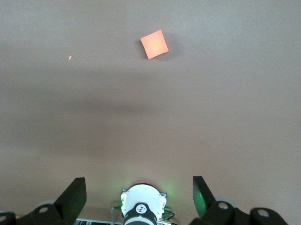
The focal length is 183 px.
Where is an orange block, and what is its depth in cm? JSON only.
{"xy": [154, 44], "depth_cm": 50.7}
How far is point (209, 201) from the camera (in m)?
0.113
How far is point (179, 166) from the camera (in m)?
0.696
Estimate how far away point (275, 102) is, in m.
0.582
